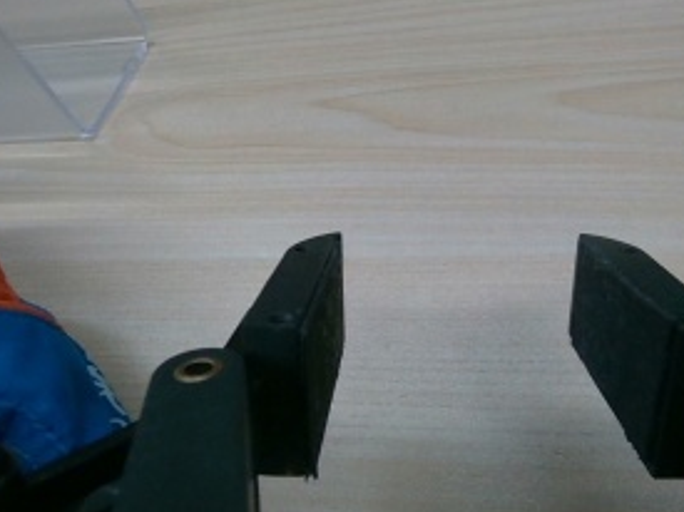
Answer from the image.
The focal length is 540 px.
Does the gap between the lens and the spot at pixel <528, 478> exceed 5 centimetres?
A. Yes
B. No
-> A
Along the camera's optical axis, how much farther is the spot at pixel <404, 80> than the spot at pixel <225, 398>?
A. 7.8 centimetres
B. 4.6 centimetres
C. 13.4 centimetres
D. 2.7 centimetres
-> C
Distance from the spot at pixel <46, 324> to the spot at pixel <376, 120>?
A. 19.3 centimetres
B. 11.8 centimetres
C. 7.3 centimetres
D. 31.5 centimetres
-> B
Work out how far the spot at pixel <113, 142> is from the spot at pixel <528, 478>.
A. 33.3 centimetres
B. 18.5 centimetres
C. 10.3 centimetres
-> B
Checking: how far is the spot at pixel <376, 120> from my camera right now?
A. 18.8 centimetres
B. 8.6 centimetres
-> A
